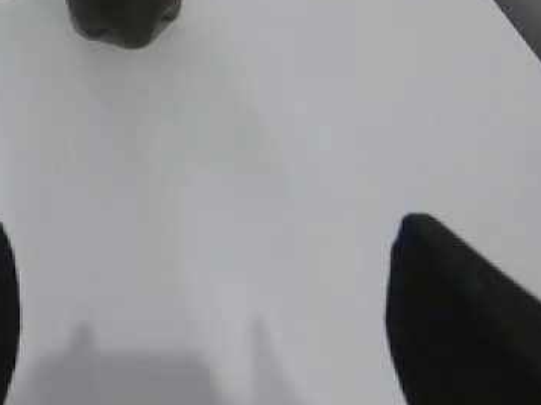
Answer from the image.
Looking at this photo, what's the depth of the spot at (283, 119)?
Options: 32.8 centimetres | 57.3 centimetres | 100.0 centimetres
Answer:
32.8 centimetres
i need the depth for the spot at (98, 260)
Options: 28.7 centimetres | 55.9 centimetres | 211.3 centimetres | 108.7 centimetres
Answer:
28.7 centimetres
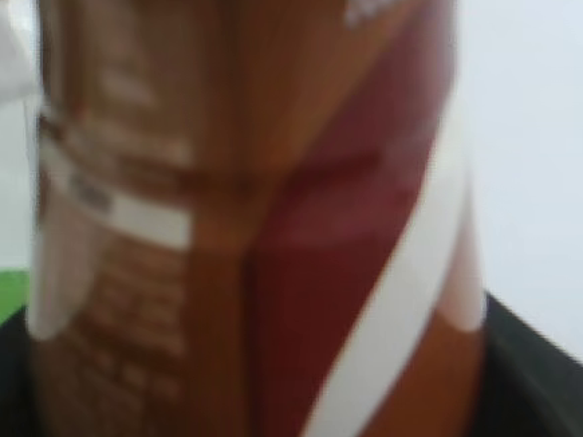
Looking at this photo, what's the depth of the spot at (574, 138)?
Options: 57.1 centimetres | 39.3 centimetres
Answer:
57.1 centimetres
i need the depth for the spot at (55, 326)
Options: 13.1 centimetres | 7.4 centimetres | 41.0 centimetres | 23.2 centimetres
Answer:
7.4 centimetres
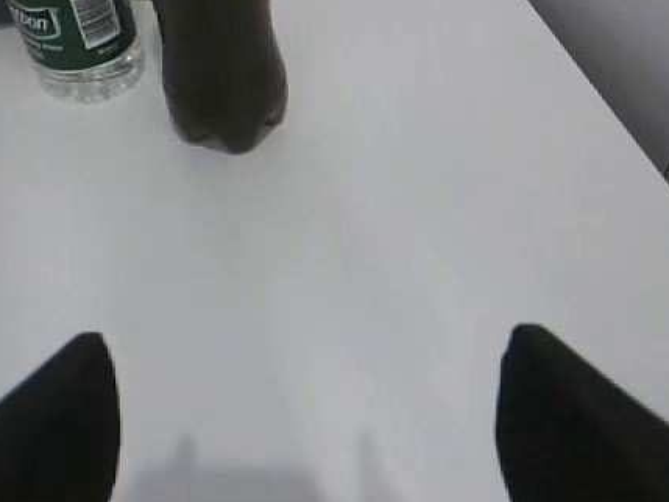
Looking at this photo, what's the depth of the spot at (175, 390)?
Options: 17.4 centimetres | 28.4 centimetres | 75.9 centimetres | 46.4 centimetres
Answer:
28.4 centimetres
i need the depth for the spot at (627, 431)
Options: 1.9 centimetres | 4.1 centimetres | 8.8 centimetres
Answer:
8.8 centimetres
